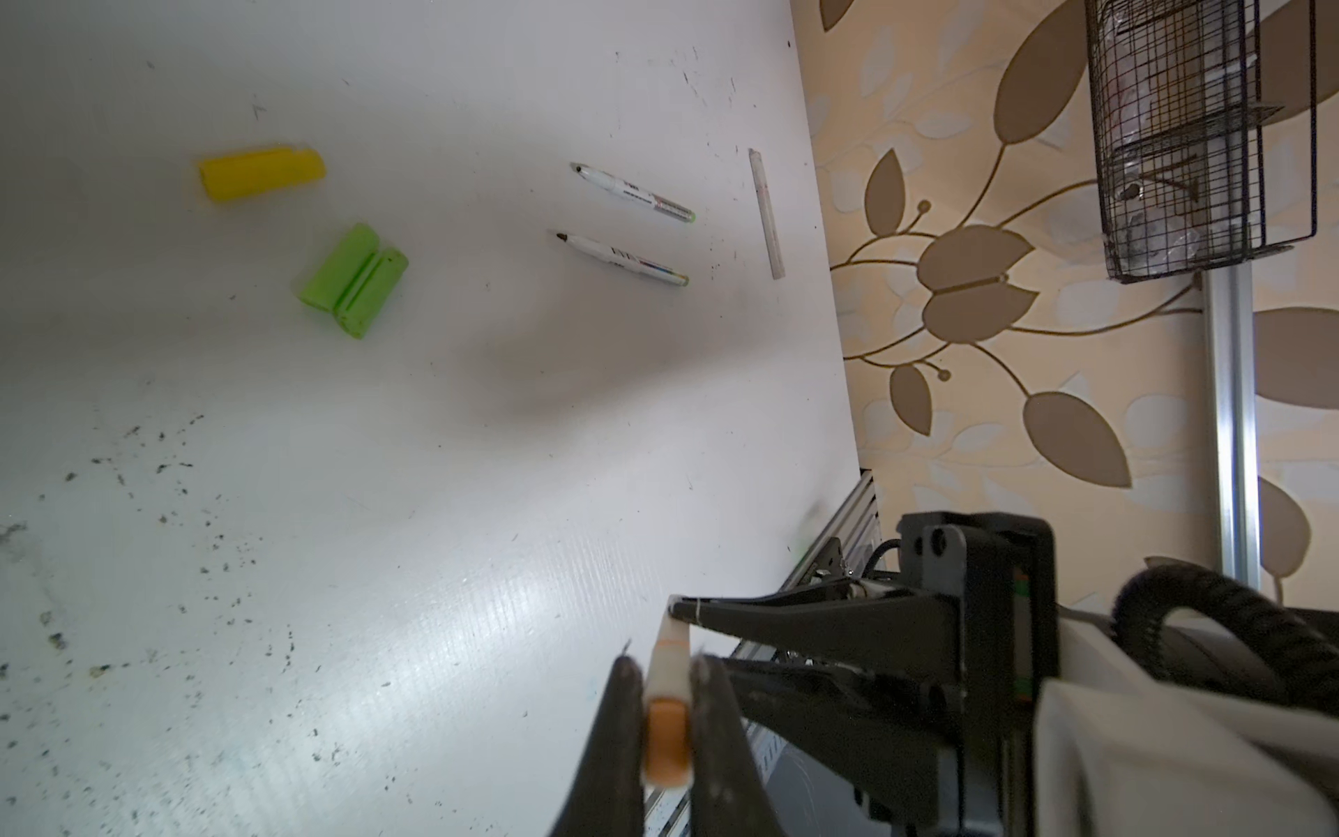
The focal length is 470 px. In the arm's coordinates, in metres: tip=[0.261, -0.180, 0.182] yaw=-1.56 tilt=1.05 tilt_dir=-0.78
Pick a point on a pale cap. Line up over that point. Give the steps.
Pale cap: pixel (667, 685)
Going straight down, the gripper lands at: (348, 598)
Error right in the picture ≈ -0.008 m (measured in the arm's xy plane; from this camera angle, the point appears right of the landing spot)
Error up in the picture ≈ 0.004 m
Picture right, in the arm's axes = (cos(yaw), sin(yaw)) = (cos(-1.56), sin(-1.56)) = (0.011, -1.000)
Picture up, in the arm's axes = (-sin(yaw), cos(yaw)) = (1.000, 0.011)
Move = error right × picture right + error up × picture up = -0.008 × (0.011, -1.000) + 0.004 × (1.000, 0.011) = (0.004, 0.008) m
New position = tip + move = (0.261, -0.180) + (0.004, 0.008) = (0.265, -0.172) m
Length of the move = √(0.004² + 0.008²) = 0.009 m
Lined up to begin with (within 0.02 m)? 0.009 < 0.02, so yes
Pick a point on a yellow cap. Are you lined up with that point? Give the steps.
Yellow cap: pixel (259, 172)
Going straight down, the gripper lands at: (348, 598)
Error right in the picture ≈ -0.051 m
Error up in the picture ≈ 0.155 m
Picture right, in the arm's axes = (cos(yaw), sin(yaw)) = (cos(-1.56), sin(-1.56)) = (0.011, -1.000)
Picture up, in the arm's axes = (-sin(yaw), cos(yaw)) = (1.000, 0.011)
Move = error right × picture right + error up × picture up = -0.051 × (0.011, -1.000) + 0.155 × (1.000, 0.011) = (0.154, 0.053) m
New position = tip + move = (0.261, -0.180) + (0.154, 0.053) = (0.415, -0.127) m
Length of the move = √(0.154² + 0.053²) = 0.163 m
Lined up (within 0.02 m)? 0.163 ≥ 0.02, so no
